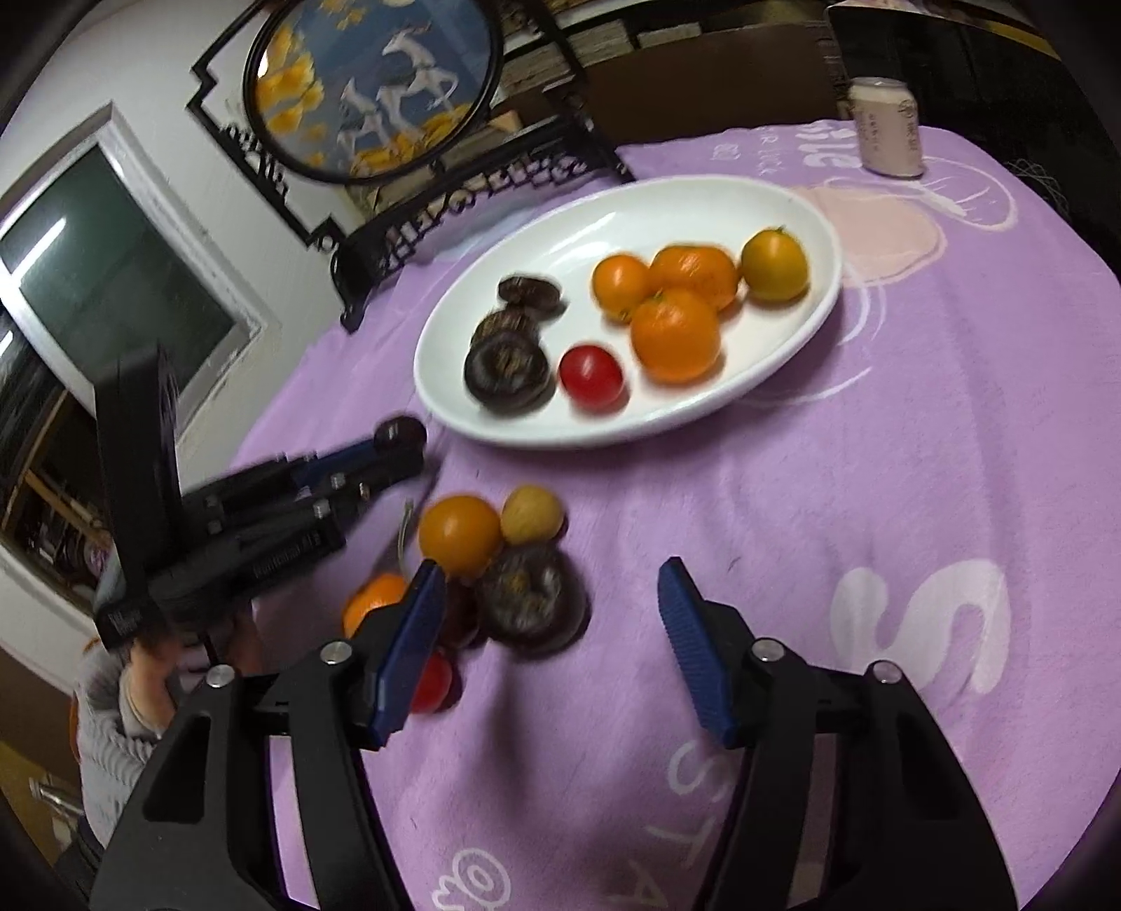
Between the yellow fruit at <531, 514> and the dark round fruit at <508, 374>, the one more in the foreground is the yellow fruit.
Side to side, the width of the red tomato at <589, 371> is about 1.0 in.
The dark round fruit at <508, 374> is roughly 1.6 in across.
The distance between the lens and the red tomato at <589, 371> is 7.1 in.
